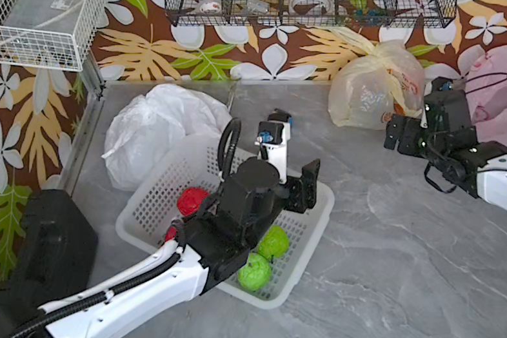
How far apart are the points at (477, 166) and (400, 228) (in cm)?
36.2
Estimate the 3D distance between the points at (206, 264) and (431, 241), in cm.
54.8
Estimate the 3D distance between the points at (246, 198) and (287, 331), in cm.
38.7
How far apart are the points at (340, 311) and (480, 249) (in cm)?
30.9
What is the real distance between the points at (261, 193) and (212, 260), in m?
0.099
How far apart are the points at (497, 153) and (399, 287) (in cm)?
36.6
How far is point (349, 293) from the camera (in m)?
0.898
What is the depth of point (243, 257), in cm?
61.5
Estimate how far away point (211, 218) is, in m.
0.640
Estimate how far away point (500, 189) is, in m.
0.613
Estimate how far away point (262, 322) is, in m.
0.857
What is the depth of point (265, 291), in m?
0.884
